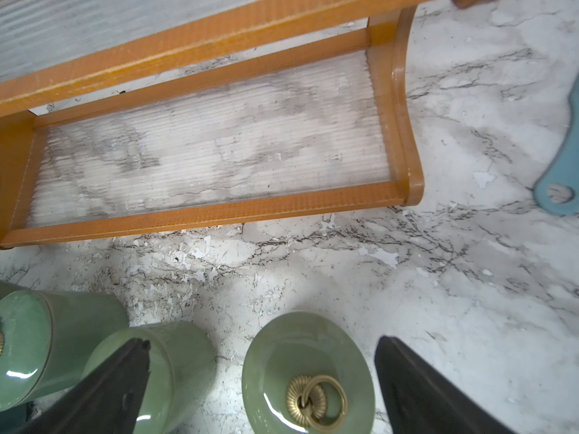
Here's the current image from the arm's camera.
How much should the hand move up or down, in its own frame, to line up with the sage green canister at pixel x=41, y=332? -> Down: 5.8 cm
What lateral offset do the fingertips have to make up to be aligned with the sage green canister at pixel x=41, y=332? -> Left: 15.4 cm
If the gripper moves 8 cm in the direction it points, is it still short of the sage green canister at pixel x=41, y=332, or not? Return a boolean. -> False
